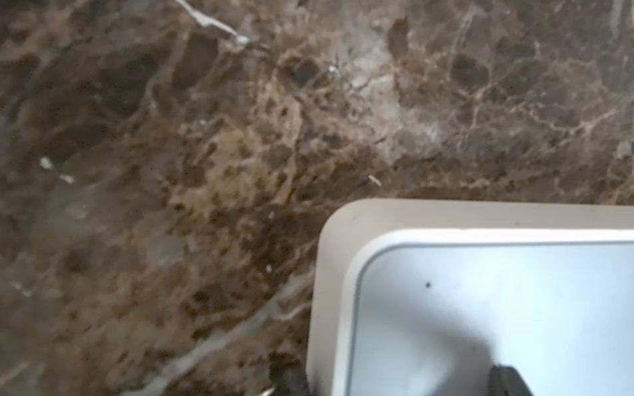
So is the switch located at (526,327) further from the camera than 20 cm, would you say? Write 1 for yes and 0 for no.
0
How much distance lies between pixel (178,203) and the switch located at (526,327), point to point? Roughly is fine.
Approximately 8 cm.
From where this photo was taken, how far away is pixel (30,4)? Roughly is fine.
Approximately 8 cm.
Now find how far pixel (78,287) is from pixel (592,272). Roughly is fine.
Approximately 11 cm.
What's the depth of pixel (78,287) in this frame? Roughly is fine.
Approximately 10 cm.
